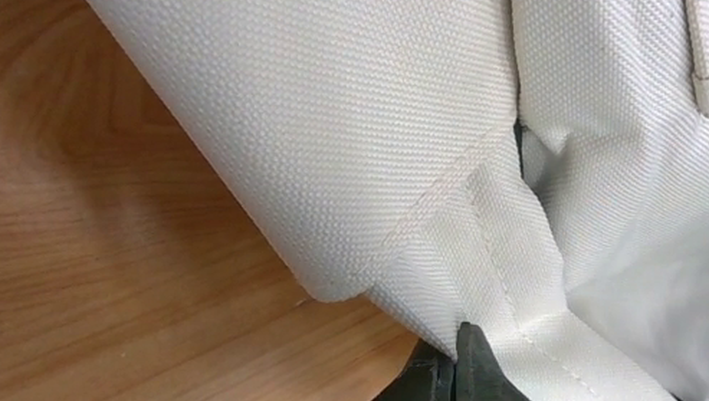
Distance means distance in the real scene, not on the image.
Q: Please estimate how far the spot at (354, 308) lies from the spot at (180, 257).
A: approx. 50 mm
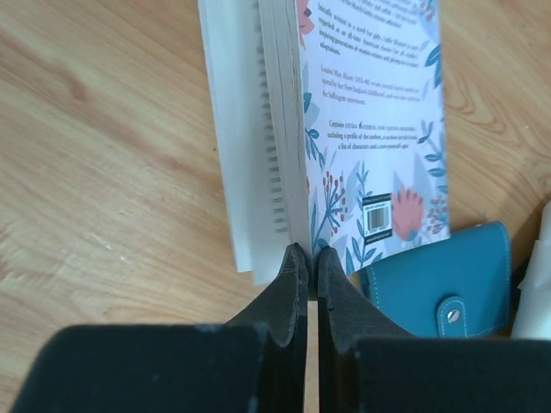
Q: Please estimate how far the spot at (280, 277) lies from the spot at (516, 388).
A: approx. 83 mm
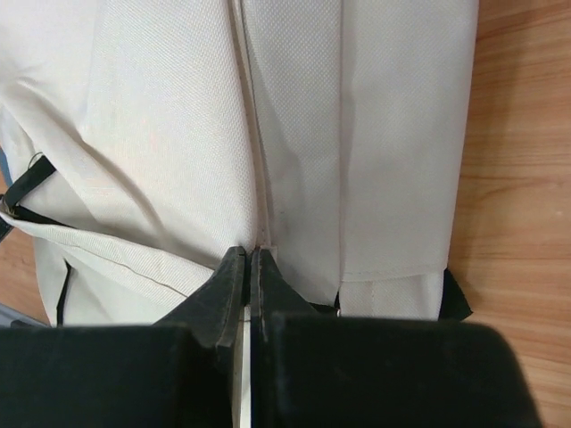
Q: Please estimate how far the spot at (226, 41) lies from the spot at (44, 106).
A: approx. 142 mm
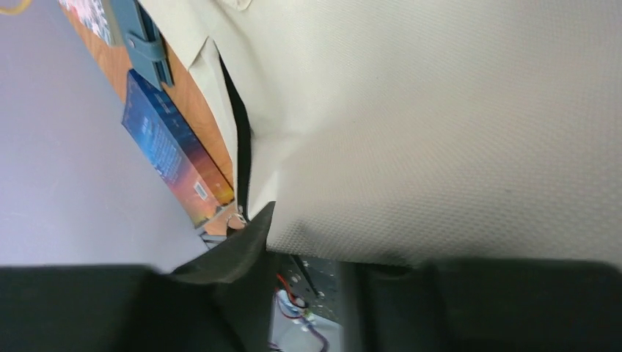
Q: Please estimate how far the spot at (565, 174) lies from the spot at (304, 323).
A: approx. 447 mm
